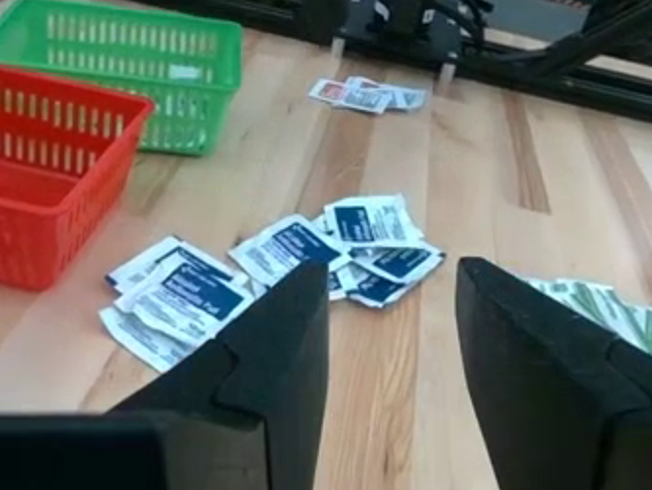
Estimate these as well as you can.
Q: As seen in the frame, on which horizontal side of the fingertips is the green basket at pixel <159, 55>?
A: left
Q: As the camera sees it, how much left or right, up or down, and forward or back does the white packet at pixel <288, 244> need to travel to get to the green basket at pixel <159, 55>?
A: left: 105 millimetres, up: 126 millimetres, forward: 124 millimetres
